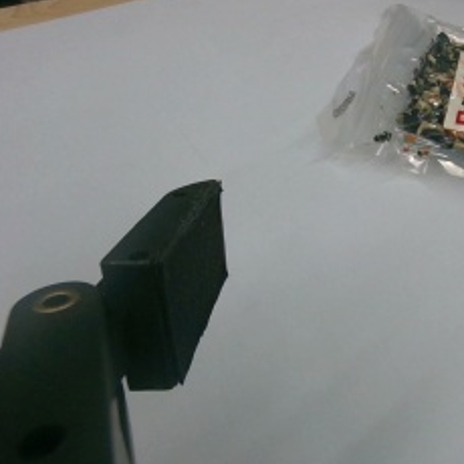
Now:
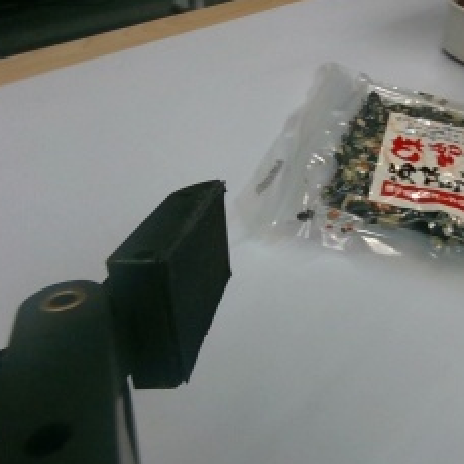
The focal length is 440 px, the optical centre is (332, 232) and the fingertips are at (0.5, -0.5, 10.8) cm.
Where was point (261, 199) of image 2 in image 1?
[338, 123]
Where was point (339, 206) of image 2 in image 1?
[415, 132]
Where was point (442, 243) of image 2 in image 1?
out of view
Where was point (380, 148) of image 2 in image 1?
[452, 82]
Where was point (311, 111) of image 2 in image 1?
[381, 48]
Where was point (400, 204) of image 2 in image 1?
out of view
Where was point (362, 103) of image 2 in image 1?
[431, 42]
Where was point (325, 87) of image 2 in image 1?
[394, 27]
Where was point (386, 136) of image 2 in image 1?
[457, 72]
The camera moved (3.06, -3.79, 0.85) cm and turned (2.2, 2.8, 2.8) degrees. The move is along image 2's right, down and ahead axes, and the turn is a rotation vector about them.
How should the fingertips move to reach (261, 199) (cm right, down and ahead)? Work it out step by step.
In image 1: (338, 123)
Lens distortion: small
Without the rotation = (338, 123) rotated by (-2.2, -2.8, -2.8) degrees = (312, 141)
Parallax in y = 141 - 199 = -58 px
Pixels from centre = 141 - 232 = -91 px
Depth = (focal length * move down - pixels from centre * move ahead) / parallax = (440 * (-3.79) - (-91) * 0.85) / (-58) = (-1667.6 - (-77.35)) / (-58) = -1590.25 / (-58) = 27.4 cm
Right of the camera = (x - centre x) * depth / focal length = (261 - 332) * 27.4 / 440 = -4.4 cm
Down from the camera = (y - centre y) * depth / focal length = (199 - 232) * 27.4 / 440 = -2.1 cm
From the fingertips = (right, down, depth) - fingertips = (-4.4, -2.1, 27.4) - (0.5, -0.5, 10.8) = (-4.9, -1.6, 16.6) cm
Between the fingers? no
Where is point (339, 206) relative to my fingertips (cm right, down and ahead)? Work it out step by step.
In image 1: (415, 132)
Lens distortion: small
Without the rotation = (415, 132) rotated by (-2.2, -2.8, -2.8) degrees = (388, 147)
Parallax in y = 147 - 206 = -59 px
Pixels from centre = 147 - 232 = -85 px
Depth = (focal length * move down - pixels from centre * move ahead) / parallax = (440 * (-3.79) - (-85) * 0.85) / (-59) = (-1667.6 - (-72.25)) / (-59) = -1595.35 / (-59) = 27.0 cm
Right of the camera = (x - centre x) * depth / focal length = (339 - 332) * 27.0 / 440 = 0.4 cm
Down from the camera = (y - centre y) * depth / focal length = (206 - 232) * 27.0 / 440 = -1.6 cm
From the fingertips = (right, down, depth) - fingertips = (0.4, -1.6, 27.0) - (0.5, -0.5, 10.8) = (-0.1, -1.1, 16.2) cm
Between the fingers? no
